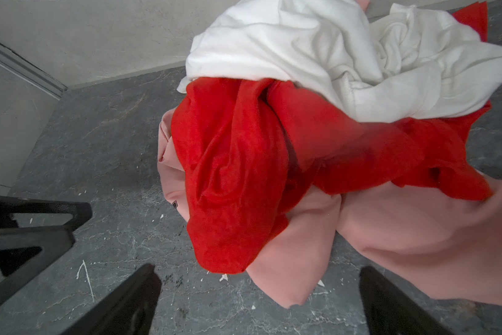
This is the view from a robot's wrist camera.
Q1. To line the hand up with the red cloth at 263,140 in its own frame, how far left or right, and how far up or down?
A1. 0.5 cm to the right, then 2.7 cm up

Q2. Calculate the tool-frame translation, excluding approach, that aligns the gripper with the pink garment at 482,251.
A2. 16.8 cm to the right, then 4.1 cm down

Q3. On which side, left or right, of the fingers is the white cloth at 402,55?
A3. right

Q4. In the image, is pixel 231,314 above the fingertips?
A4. no

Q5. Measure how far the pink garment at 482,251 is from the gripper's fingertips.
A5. 17.8 cm

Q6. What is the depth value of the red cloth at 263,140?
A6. 15.6 cm

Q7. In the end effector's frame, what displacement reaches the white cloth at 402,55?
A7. 16.4 cm to the right, then 7.8 cm up, then 18.9 cm forward

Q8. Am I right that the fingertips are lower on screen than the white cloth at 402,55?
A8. yes

